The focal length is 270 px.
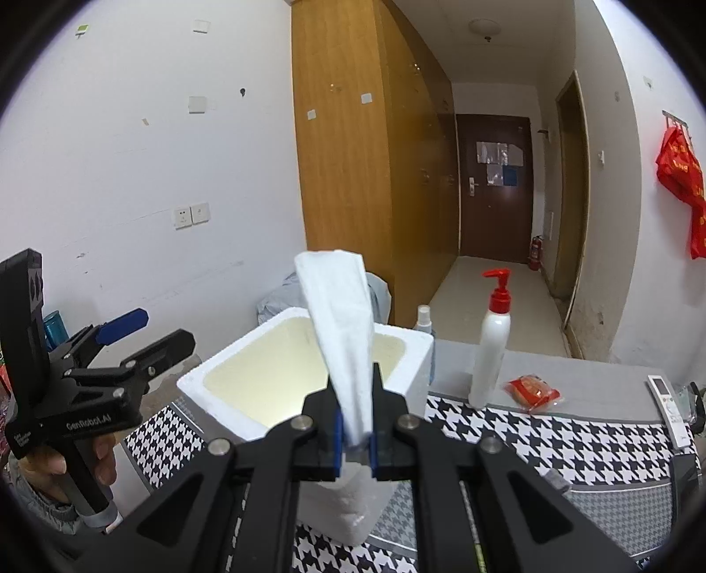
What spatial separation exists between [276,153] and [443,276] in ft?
7.001

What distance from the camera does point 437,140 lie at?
2.079 m

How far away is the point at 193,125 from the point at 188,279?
70.4 cm

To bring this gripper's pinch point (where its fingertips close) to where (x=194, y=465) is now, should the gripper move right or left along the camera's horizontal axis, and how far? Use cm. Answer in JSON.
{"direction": "left", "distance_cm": 4.2}

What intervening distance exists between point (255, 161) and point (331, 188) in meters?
0.471

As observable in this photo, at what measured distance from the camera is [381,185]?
1320 millimetres

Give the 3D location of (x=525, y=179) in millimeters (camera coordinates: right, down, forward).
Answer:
(2268, -1594, 2769)

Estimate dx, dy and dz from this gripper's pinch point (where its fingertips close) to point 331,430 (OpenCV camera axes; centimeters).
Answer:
(-0.8, 0.3, -5.5)

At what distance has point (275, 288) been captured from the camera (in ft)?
5.011

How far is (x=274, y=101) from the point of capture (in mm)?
1197

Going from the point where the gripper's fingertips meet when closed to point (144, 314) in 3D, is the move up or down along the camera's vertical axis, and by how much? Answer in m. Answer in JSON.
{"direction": "up", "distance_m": 0.023}

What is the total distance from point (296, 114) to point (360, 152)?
528 millimetres

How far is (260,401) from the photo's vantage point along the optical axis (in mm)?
276

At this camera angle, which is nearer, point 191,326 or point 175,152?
point 175,152

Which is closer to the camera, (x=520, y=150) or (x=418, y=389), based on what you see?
(x=418, y=389)

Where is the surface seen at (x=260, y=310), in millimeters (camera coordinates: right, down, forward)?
(-493, 55, 1373)

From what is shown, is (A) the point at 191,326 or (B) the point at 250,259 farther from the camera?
(B) the point at 250,259

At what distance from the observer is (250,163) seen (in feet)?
3.910

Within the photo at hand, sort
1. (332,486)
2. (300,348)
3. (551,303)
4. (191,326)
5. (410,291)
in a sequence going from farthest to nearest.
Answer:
(551,303), (410,291), (191,326), (300,348), (332,486)

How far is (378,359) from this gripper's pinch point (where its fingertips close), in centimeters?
14.5

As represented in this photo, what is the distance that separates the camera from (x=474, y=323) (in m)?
1.972

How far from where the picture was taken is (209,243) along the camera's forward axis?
3.595ft

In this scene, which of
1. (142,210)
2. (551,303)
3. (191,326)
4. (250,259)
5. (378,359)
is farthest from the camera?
(551,303)

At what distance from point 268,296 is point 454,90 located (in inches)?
143.30

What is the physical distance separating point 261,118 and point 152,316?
1140mm

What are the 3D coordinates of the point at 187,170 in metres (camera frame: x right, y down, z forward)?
(-0.716, -0.561, 0.909)

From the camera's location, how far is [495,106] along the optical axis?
252.7 centimetres
